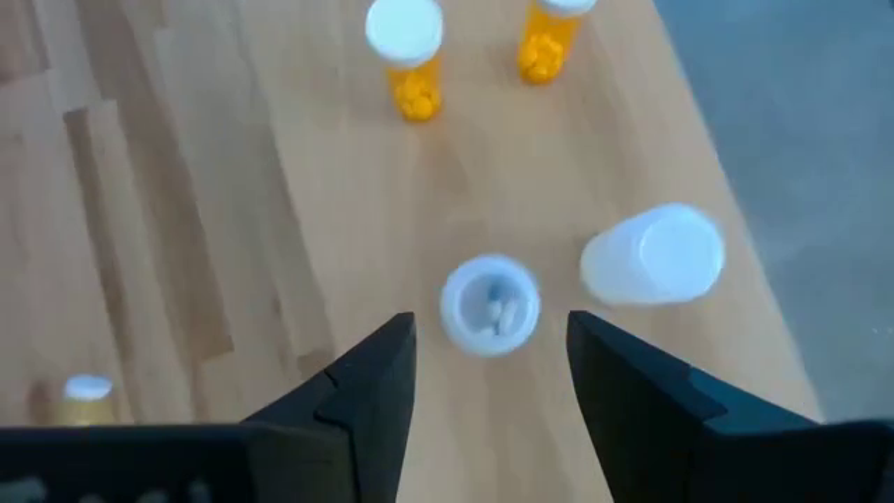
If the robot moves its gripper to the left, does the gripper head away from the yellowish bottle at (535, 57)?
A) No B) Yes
B)
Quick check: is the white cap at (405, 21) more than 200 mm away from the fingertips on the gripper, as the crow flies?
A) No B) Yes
A)
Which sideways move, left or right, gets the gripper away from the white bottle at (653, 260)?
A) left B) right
A)
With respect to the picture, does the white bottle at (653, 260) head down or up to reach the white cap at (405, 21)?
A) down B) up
B)
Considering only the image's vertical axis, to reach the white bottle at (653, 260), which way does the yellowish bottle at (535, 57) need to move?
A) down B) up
A)
